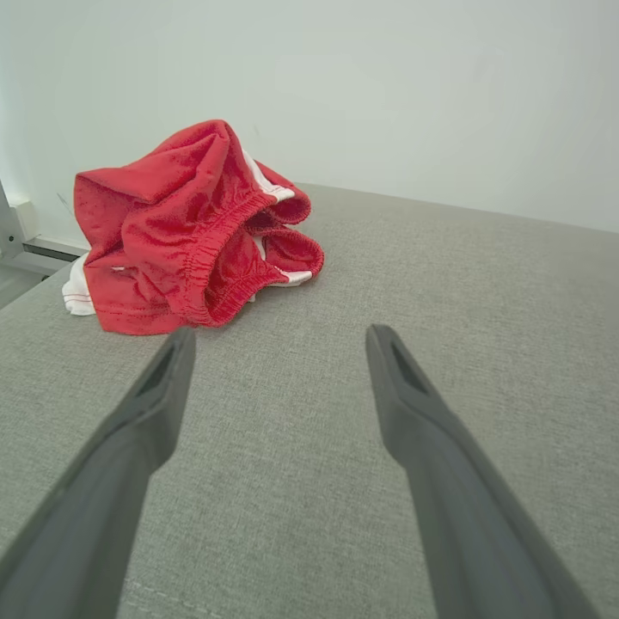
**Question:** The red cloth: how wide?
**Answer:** 0.160 m

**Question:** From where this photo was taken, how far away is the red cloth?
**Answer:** 0.245 m

